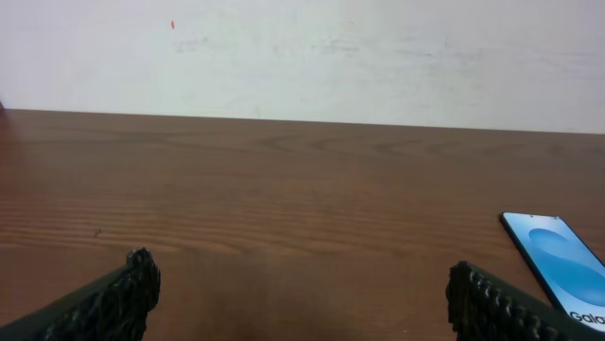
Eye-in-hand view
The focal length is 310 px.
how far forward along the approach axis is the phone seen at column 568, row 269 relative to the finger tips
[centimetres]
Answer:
Roughly 16.3 centimetres.
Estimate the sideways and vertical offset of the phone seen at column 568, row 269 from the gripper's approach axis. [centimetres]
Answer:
Shift 26.8 centimetres right and 15.3 centimetres down.
